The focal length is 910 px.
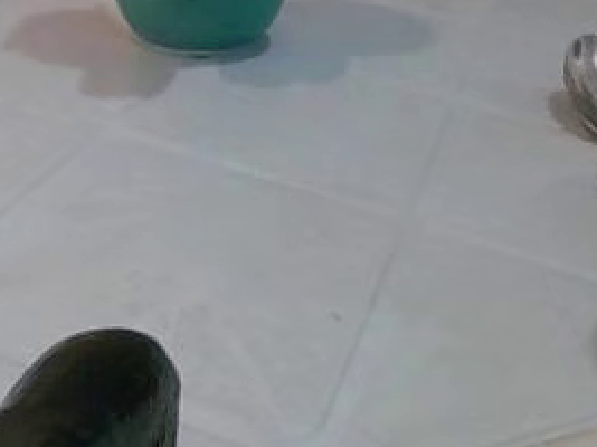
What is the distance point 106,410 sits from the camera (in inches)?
3.22

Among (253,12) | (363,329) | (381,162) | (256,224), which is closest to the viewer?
(363,329)

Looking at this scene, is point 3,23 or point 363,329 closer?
point 363,329

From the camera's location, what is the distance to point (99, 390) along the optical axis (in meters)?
0.084

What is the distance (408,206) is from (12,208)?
0.386ft

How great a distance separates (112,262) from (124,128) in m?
0.088

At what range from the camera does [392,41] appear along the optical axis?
0.429 metres

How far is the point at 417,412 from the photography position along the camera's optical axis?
0.672ft

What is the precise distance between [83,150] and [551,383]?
0.174m

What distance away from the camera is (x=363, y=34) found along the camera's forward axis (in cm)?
43.5

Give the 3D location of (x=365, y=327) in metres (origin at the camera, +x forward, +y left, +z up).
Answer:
(0.233, -0.017, -0.027)

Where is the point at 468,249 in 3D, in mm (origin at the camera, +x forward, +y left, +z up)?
(271, -51, -8)

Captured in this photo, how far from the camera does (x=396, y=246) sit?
26.9 centimetres

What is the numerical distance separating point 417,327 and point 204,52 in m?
0.194

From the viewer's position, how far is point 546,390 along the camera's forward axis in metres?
0.215

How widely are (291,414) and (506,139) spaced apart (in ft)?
0.584

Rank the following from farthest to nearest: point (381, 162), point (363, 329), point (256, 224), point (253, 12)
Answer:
point (253, 12) → point (381, 162) → point (256, 224) → point (363, 329)

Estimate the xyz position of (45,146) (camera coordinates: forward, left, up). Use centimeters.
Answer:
(31.4, 8.1, 2.4)

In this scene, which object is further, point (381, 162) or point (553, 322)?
point (381, 162)

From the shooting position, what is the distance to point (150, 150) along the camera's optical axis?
31.5 cm

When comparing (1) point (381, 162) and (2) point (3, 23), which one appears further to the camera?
(2) point (3, 23)

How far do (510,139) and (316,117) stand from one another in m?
0.073

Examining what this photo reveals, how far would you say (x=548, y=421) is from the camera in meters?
0.204
